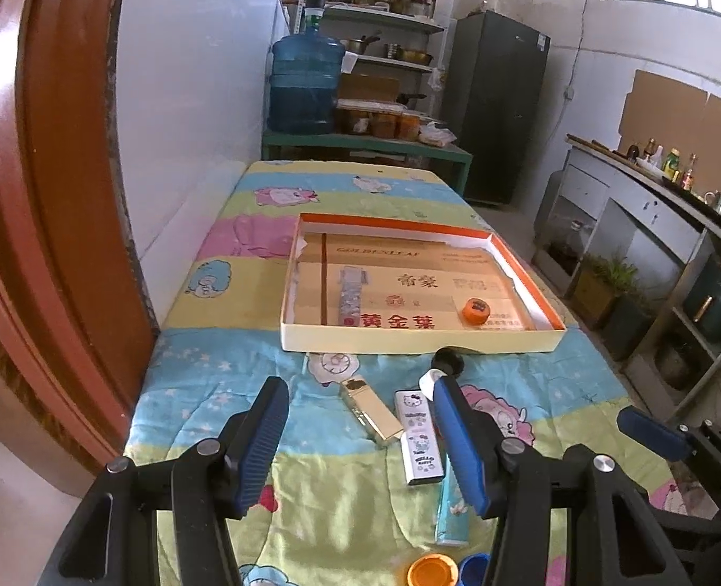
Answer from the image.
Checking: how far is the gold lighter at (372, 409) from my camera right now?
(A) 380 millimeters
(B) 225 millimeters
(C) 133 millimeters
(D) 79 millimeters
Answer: (B)
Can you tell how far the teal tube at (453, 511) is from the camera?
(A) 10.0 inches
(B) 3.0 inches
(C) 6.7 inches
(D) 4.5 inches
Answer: (C)
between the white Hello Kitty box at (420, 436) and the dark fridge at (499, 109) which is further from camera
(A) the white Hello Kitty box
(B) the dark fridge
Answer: (B)
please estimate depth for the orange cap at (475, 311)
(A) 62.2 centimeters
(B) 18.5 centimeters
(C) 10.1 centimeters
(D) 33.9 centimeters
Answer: (D)
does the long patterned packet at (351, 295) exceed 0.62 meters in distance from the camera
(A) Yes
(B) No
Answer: (B)
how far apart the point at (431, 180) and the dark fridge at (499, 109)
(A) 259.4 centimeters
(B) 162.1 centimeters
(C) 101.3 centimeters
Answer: (B)
